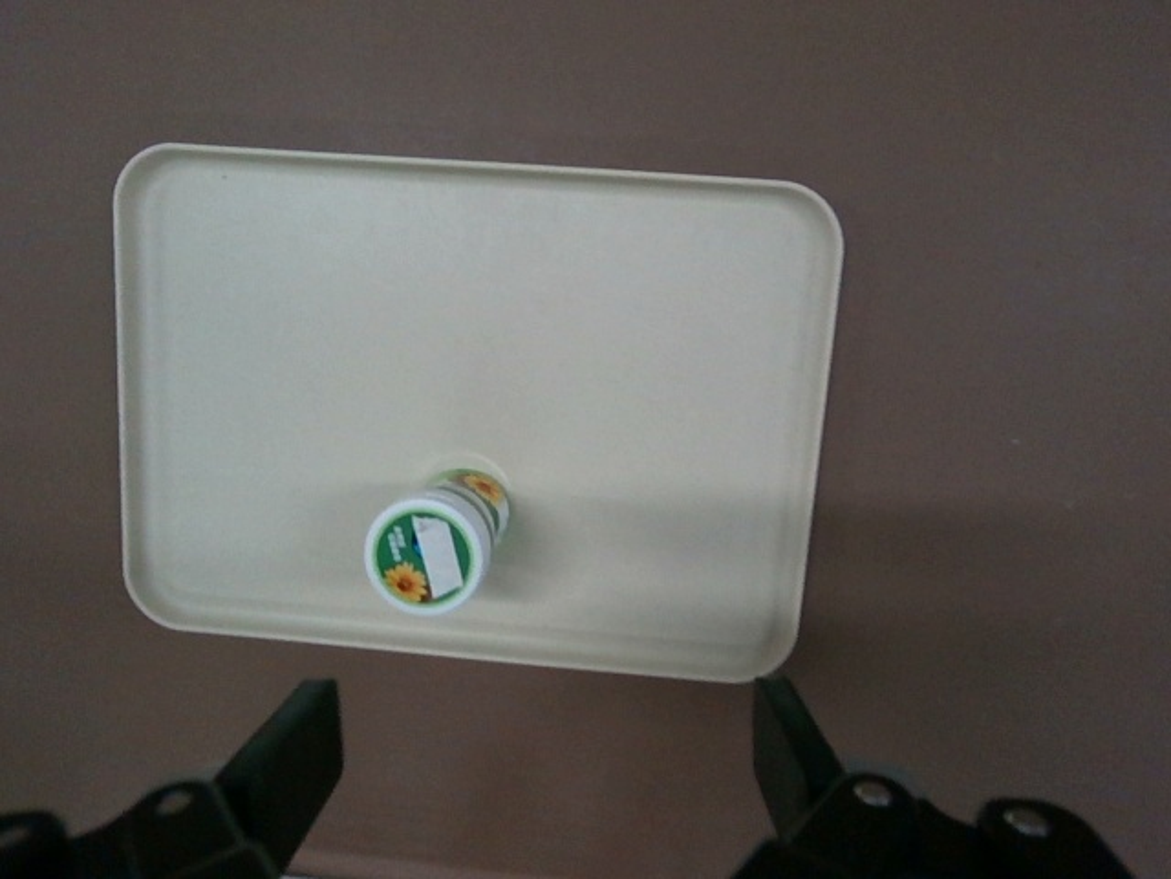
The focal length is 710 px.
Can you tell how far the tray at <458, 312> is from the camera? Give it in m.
0.379m

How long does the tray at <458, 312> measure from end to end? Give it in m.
0.387m

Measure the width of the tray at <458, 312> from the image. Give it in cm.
27.3cm

